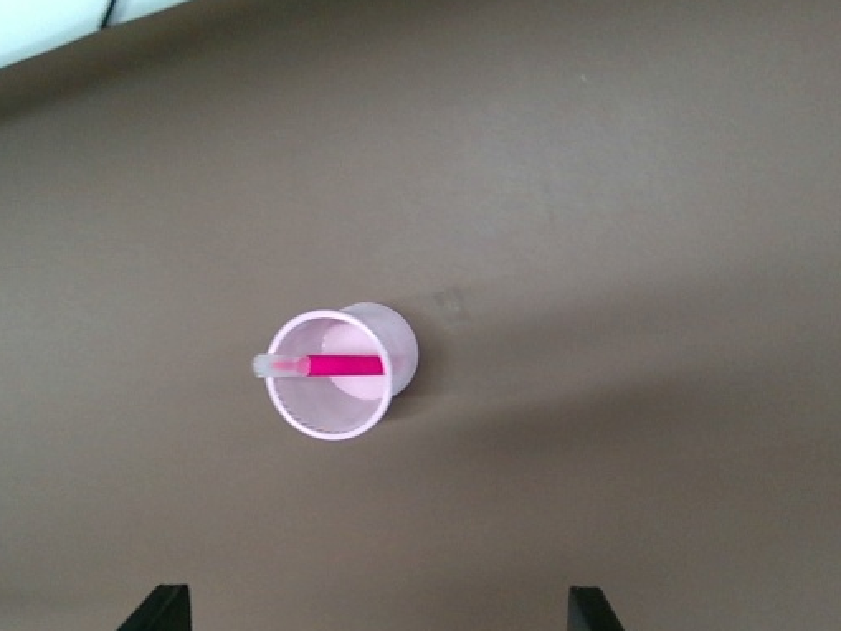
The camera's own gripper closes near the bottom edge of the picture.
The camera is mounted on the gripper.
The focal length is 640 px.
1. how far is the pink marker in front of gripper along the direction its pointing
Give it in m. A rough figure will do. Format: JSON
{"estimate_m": 0.26}
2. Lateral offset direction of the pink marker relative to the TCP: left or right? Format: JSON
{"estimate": "left"}
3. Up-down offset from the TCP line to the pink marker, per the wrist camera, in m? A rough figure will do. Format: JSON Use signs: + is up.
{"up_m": 0.04}
